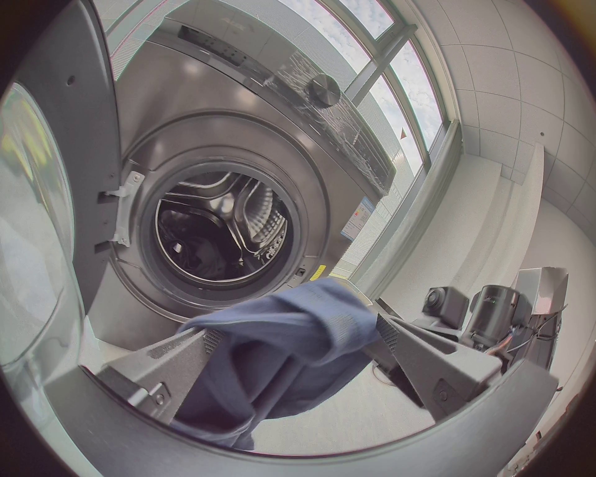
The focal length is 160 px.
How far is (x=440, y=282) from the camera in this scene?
165.0 centimetres

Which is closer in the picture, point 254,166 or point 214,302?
point 254,166

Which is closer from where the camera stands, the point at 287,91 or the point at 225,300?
the point at 287,91

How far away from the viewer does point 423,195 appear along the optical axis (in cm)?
156.7

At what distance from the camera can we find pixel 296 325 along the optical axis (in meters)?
0.082

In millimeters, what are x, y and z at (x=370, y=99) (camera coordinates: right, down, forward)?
(580, -1114, 977)

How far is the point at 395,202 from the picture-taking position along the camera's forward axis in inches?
69.91

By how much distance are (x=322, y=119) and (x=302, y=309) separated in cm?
28.7

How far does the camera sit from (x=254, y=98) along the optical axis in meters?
0.187

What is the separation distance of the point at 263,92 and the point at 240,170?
0.127 meters

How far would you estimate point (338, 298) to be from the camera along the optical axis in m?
0.105

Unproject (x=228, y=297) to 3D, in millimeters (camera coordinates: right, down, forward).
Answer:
(-169, 144, 356)

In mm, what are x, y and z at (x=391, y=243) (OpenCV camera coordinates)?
(1083, 68, 1714)

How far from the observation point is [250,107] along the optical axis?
0.193m

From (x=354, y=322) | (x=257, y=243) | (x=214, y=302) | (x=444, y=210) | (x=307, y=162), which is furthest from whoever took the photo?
(x=444, y=210)

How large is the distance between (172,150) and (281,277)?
1.086 feet

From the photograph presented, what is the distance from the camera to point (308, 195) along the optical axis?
1.020ft

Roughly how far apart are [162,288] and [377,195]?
53.7 centimetres

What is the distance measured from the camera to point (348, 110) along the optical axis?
0.823 feet

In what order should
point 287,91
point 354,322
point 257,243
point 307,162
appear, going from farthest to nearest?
point 257,243 → point 307,162 → point 287,91 → point 354,322

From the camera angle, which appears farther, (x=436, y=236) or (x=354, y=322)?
(x=436, y=236)

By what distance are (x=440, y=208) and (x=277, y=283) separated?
2651 mm

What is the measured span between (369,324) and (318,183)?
0.267 metres
